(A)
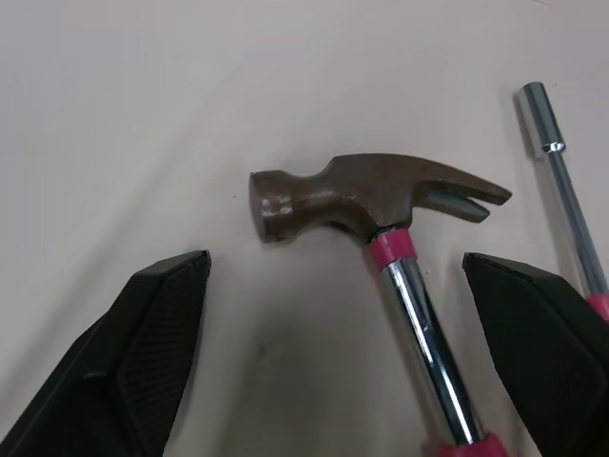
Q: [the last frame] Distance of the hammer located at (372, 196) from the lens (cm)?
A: 10.6cm
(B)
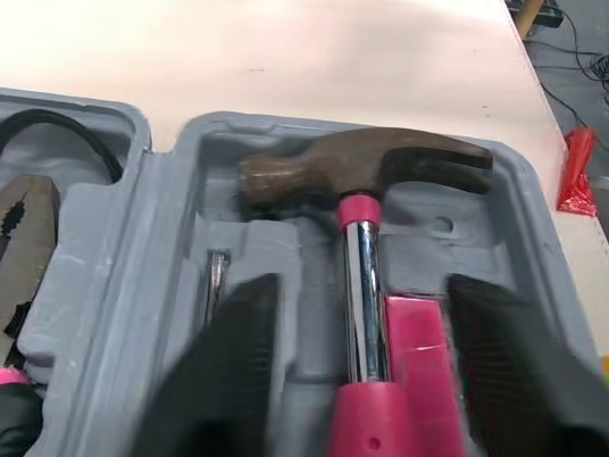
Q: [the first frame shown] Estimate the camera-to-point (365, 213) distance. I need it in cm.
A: 10.4cm
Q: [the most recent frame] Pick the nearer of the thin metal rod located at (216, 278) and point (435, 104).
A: The thin metal rod located at (216, 278)
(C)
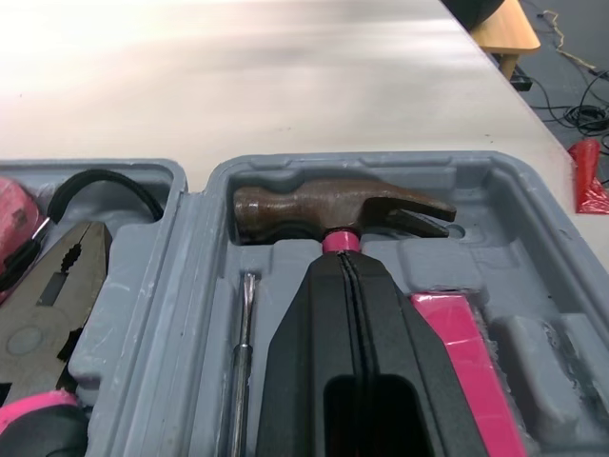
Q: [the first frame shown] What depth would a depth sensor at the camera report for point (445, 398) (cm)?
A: 8.8cm
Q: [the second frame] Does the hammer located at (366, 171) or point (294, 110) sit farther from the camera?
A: Point (294, 110)
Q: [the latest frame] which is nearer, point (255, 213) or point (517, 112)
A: Point (255, 213)
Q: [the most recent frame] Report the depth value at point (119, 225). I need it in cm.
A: 13.3cm
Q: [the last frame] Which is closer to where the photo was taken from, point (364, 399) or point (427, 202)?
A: Point (364, 399)
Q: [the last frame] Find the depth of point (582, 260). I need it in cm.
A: 10.9cm
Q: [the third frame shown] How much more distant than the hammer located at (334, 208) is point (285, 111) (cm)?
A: 7.7cm
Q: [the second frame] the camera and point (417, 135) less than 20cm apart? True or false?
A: True
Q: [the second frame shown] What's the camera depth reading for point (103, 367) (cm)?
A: 10.3cm
